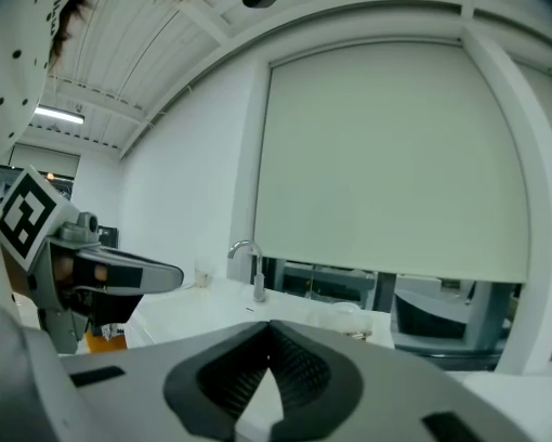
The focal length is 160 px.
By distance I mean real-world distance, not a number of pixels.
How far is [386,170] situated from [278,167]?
58.8cm

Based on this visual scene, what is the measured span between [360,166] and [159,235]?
1580 millimetres

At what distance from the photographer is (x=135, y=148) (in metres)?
2.25

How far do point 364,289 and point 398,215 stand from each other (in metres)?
0.76

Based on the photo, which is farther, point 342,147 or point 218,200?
point 218,200

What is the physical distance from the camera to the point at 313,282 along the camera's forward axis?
4.345 ft

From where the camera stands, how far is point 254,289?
1.970ft

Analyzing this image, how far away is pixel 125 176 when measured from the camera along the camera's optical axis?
2.35 meters

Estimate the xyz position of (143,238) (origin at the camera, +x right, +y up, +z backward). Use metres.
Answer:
(-1.434, -0.166, -1.466)

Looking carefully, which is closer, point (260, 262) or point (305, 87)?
point (260, 262)

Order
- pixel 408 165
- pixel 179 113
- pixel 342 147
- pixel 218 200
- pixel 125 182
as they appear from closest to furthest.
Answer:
pixel 408 165, pixel 342 147, pixel 218 200, pixel 179 113, pixel 125 182

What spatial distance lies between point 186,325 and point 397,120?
130.7cm

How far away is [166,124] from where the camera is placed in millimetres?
1644

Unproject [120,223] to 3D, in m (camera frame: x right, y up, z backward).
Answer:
(-2.583, 0.015, -2.103)

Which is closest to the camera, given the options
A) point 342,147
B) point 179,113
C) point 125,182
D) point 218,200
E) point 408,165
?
point 408,165

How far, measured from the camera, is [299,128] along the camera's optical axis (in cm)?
93.9

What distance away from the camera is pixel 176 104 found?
160.8cm

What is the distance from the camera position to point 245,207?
951mm

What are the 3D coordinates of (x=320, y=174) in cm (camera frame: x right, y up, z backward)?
(23.6, 24.4, -83.8)

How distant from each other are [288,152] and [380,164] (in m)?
0.51

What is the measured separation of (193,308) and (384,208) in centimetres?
94.0

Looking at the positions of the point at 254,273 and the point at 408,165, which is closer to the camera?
the point at 408,165

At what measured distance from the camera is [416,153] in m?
0.62
